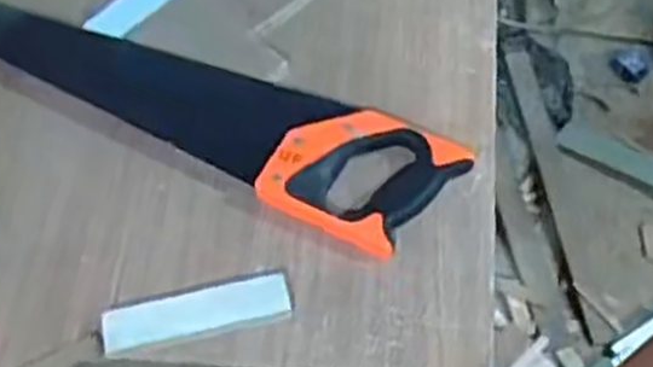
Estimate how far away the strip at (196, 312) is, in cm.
68.4
